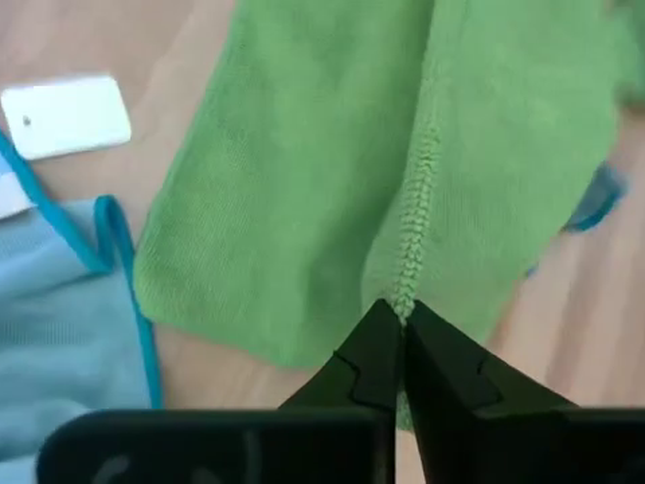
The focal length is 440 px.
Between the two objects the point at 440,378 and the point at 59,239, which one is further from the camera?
the point at 59,239

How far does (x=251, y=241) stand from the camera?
0.728 feet

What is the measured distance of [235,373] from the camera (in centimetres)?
22.0

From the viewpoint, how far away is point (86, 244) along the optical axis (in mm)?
197

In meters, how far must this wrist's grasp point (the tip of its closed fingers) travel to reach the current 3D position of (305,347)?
0.122

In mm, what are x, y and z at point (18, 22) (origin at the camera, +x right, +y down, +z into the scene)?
(-146, -106, 222)

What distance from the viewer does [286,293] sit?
221 mm

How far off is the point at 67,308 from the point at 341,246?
0.424 feet

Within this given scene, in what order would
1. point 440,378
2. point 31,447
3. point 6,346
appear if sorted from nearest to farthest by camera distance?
point 440,378, point 31,447, point 6,346

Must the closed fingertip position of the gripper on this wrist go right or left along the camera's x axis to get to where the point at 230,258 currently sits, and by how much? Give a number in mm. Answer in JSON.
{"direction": "left", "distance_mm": 64}

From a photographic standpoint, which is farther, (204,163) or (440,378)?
(204,163)

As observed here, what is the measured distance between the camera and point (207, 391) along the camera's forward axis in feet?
0.709

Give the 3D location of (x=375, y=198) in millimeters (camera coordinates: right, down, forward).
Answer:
(29, -23, 231)

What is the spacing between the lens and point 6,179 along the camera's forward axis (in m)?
0.203

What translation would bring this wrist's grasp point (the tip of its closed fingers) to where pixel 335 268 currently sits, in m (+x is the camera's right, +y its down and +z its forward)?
(-0.012, -0.006, 0.119)

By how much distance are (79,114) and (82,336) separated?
0.349 feet

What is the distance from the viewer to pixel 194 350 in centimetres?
21.7

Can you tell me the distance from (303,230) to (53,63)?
0.146 metres

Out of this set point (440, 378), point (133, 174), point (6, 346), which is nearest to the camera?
point (440, 378)

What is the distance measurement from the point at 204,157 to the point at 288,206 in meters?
0.048

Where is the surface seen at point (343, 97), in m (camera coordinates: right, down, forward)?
(0.012, -0.080, 0.240)

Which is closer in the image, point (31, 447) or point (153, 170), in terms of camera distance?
point (31, 447)

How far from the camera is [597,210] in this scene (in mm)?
246

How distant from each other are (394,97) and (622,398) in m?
0.247

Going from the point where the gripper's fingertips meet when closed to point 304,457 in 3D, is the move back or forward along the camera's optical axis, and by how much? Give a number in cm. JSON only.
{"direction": "back", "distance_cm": 7.2}

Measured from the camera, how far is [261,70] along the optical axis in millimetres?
235

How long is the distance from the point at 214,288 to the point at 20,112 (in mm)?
121
